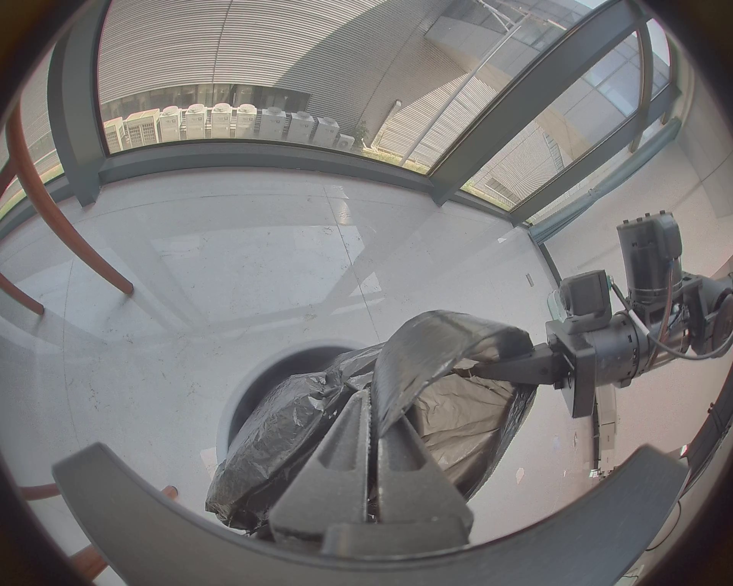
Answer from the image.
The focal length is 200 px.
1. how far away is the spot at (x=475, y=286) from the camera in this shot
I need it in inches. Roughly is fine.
roughly 34 inches
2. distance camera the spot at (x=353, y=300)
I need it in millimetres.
roughly 531 millimetres
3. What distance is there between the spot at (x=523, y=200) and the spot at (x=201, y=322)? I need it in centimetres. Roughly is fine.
roughly 250 centimetres
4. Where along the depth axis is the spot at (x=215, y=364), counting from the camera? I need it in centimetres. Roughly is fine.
roughly 32 centimetres
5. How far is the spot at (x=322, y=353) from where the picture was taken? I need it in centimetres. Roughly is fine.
roughly 21 centimetres
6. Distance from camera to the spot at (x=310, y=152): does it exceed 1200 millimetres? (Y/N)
N
